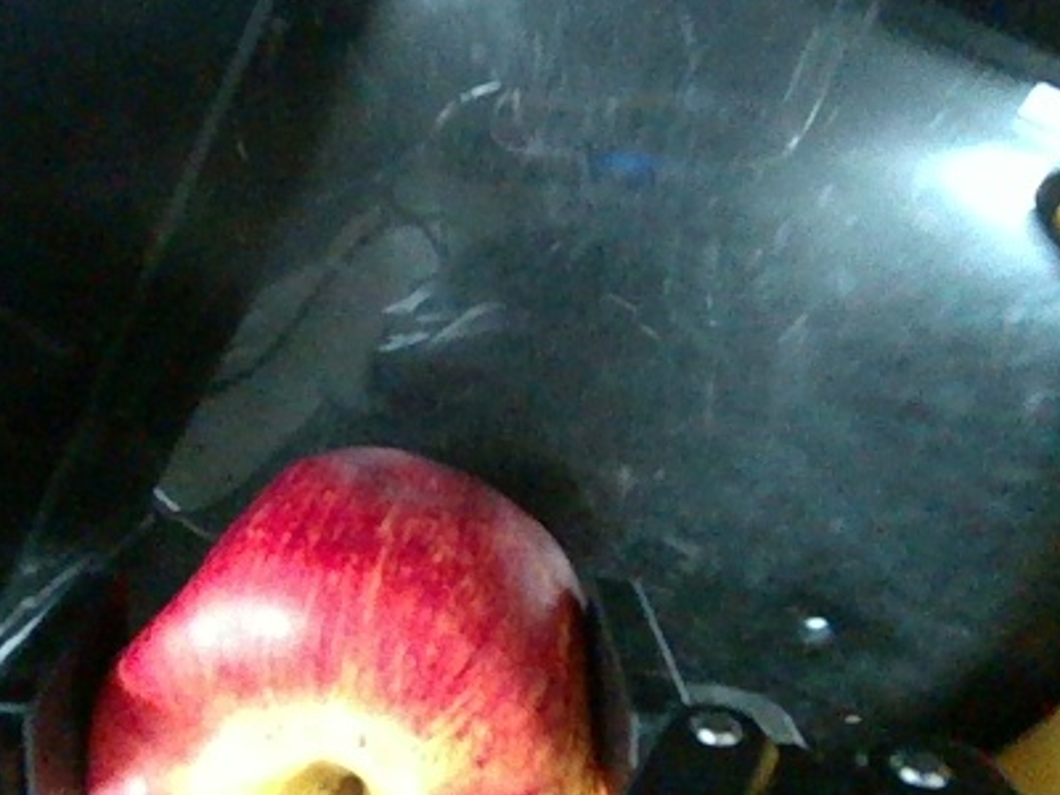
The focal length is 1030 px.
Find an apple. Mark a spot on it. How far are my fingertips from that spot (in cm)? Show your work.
Where the fingertips would meet: at (354, 656), depth ≈ 16.4 cm
Apple: at (348, 714), depth ≈ 12.4 cm
Ahead = object depth - fingertip depth = 12.4 - 16.4 = -4.0 cm
Right of the fingertips ≈ 0.2 cm
Down from the fingertips ≈ -0.8 cm
Distance = √(ahead² + right² + down²) = √((-4.0)² + 0.2² + (-0.8)²) = 4.1 cm
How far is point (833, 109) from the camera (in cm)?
18.0
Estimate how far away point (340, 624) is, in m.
0.125
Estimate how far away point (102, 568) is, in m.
0.229
